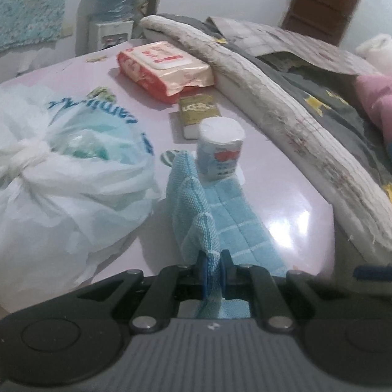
What size is the small tissue roll @ (221,147) along its longest edge? Tell me briefly.

6.8 centimeters, roughly.

Of the two, the small tissue roll @ (221,147) and the pale pink table @ (291,188), which is closest to the camera? Tell me briefly.

That's the small tissue roll.

which one closer to camera, the knotted white plastic bag @ (47,188) or the red wipes pack @ (165,68)? Tell me briefly.

Looks like the knotted white plastic bag.

How wide does the hand have to open to take the small tissue roll @ (221,147)? Tell me briefly.

Best guess: 4.4 centimeters.

